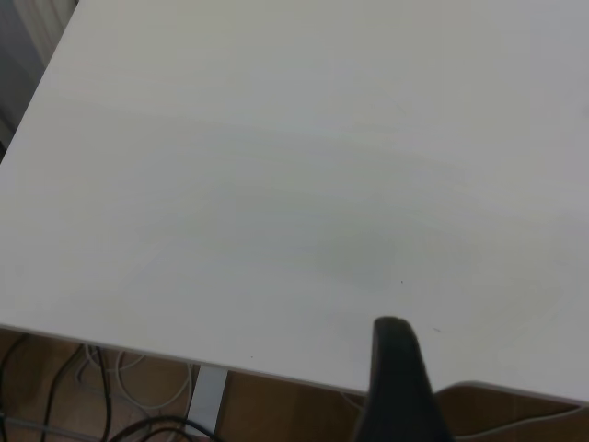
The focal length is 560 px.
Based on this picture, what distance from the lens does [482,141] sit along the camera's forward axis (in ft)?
1.815

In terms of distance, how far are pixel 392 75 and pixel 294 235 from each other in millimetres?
210

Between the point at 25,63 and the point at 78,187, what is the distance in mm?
455

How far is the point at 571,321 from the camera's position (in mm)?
476

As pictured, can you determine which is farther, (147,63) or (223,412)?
(223,412)

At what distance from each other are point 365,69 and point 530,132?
0.577 ft

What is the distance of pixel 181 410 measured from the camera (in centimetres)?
117.8

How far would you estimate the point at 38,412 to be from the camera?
3.844 feet

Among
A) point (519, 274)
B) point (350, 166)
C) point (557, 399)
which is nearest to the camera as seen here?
point (557, 399)

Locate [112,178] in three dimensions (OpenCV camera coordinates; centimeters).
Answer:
(-17.3, -4.6, 52.0)

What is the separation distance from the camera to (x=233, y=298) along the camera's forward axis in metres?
0.472

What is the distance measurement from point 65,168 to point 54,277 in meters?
0.108

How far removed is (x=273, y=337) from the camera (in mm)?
458

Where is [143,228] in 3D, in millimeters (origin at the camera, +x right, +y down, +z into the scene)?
(-139, 1, 498)

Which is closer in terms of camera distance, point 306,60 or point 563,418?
point 306,60

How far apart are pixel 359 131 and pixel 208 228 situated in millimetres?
178

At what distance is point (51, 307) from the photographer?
1.520 feet

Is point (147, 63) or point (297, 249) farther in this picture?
point (147, 63)

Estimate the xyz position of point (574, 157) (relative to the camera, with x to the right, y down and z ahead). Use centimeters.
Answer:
(26.4, -6.7, 54.8)

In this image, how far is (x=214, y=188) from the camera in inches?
20.45

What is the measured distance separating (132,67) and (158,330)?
28.0cm

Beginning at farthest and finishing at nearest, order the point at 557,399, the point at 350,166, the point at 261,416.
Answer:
the point at 261,416 → the point at 350,166 → the point at 557,399

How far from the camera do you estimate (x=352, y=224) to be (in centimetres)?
50.8
